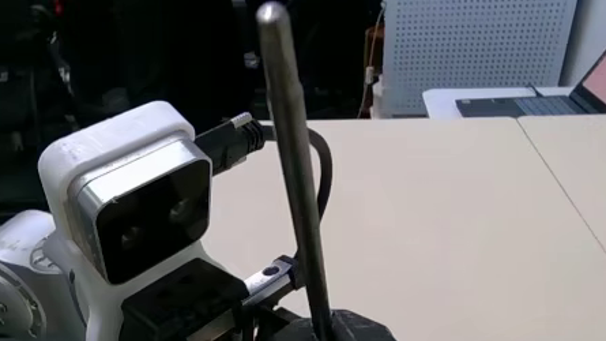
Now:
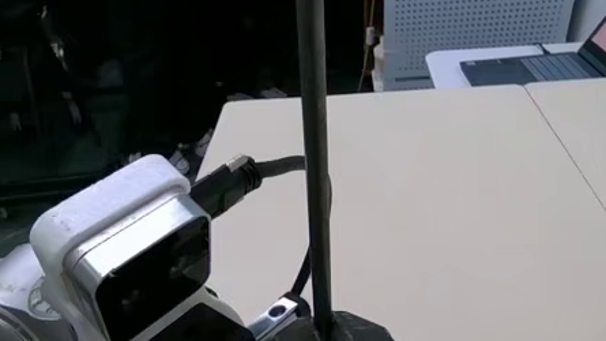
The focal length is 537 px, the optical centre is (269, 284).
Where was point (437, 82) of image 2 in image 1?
[432, 114]
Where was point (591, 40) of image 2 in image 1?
[582, 84]
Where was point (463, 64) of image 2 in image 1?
[459, 102]
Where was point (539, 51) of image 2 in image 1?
[532, 93]
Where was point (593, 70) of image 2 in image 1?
[583, 112]
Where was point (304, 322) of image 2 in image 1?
on the gripper
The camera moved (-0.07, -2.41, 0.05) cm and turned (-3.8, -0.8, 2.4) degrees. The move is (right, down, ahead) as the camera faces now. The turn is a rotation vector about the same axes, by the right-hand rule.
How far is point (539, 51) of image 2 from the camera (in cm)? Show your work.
Match in image 1: (532, 93)
Lens distortion: small
With the camera's turn undone = (532, 93) rotated by (3.8, 0.8, -2.4) degrees = (539, 39)
Parallax in y = 39 − 51 = -12 px
Pixels from centre = 39 − 284 = -245 px
Depth = (focal length × move down − pixels from centre × move ahead) / parallax = (537 × (-2.41) − (-245) × 0.05) / (-12) = (-1294.17 − (-12.25)) / (-12) = -1281.92 / (-12) = 106.8 cm
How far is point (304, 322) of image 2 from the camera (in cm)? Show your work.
Match in image 1: it moves with the camera, so can't triangulate
Depth ≈ 8.9 cm
